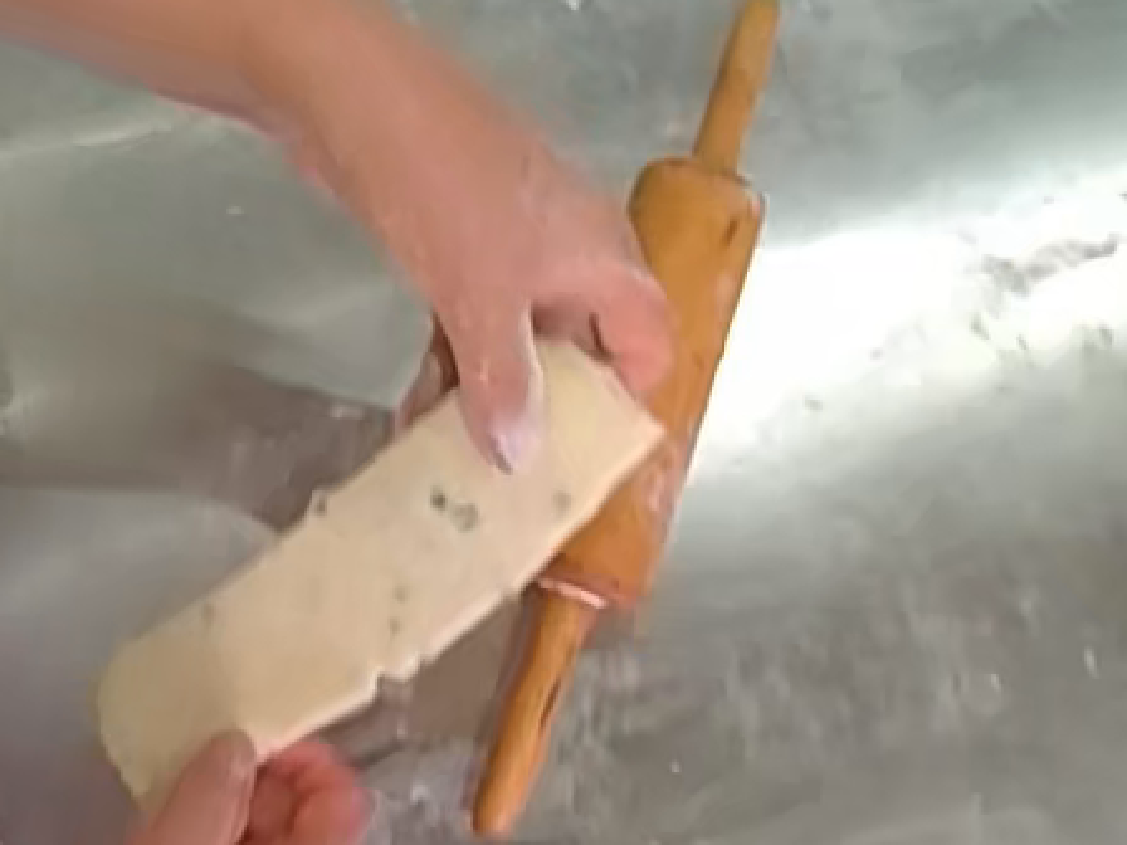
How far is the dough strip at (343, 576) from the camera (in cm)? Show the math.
Endpoints: (121, 779), (625, 386)
Physical size ≈ 19.8 cm
Apparent size = √((625 − 121)² + (779 − 386)²) = 639 px
Focal length ≈ 1420 px
Depth = focal length × physical size ÷ apparent size = 1420 × 19.8 ÷ 639 = 44.0 cm
